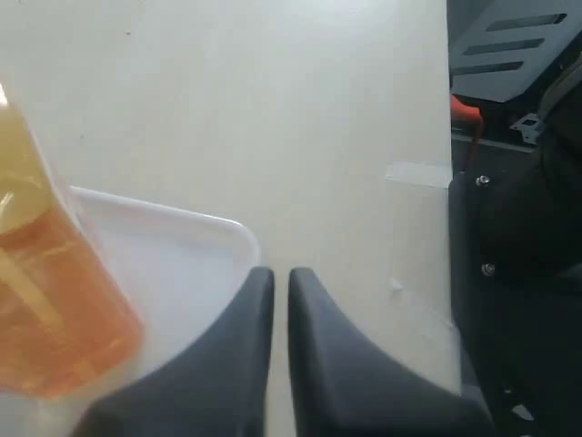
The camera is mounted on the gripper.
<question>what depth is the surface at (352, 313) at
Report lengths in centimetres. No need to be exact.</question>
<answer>It's 31 centimetres away.</answer>
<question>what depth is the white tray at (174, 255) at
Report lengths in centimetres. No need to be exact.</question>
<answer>It's 32 centimetres away.</answer>
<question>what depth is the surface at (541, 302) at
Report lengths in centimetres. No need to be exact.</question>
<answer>It's 31 centimetres away.</answer>
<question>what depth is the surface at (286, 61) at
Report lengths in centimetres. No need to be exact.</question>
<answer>It's 42 centimetres away.</answer>
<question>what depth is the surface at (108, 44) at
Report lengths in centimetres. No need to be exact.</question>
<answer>It's 42 centimetres away.</answer>
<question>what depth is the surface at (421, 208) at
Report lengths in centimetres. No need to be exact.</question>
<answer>It's 35 centimetres away.</answer>
